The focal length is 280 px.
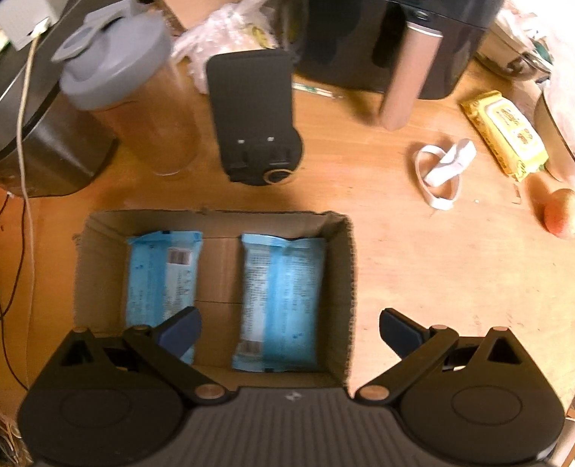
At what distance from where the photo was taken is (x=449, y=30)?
198mm

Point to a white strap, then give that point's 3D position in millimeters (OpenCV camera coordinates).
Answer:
(444, 168), at (177, -75, 277)

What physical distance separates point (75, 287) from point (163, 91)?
7.04 inches

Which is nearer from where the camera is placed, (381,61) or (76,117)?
(76,117)

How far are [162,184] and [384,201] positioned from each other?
24.7 centimetres

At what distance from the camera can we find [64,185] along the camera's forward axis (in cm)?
23.6

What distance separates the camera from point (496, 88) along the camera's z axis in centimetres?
35.3

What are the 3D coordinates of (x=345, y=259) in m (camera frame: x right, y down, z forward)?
(0.044, 0.019, 0.210)

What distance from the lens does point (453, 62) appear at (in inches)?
9.83

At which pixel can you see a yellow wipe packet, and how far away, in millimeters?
[504, 133], 281 millimeters

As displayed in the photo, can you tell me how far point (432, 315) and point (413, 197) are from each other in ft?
0.432

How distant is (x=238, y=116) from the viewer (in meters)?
0.211

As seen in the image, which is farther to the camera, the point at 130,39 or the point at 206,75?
the point at 206,75

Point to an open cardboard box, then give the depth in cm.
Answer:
(340, 259), 22.0 cm

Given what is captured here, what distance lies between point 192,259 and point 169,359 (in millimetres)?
190

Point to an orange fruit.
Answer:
(563, 213)

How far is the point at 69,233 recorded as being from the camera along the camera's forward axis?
279mm

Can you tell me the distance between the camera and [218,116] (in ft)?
0.687

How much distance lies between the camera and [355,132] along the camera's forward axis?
312 mm

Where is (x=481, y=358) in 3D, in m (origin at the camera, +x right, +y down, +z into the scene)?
(0.055, 0.034, 0.059)
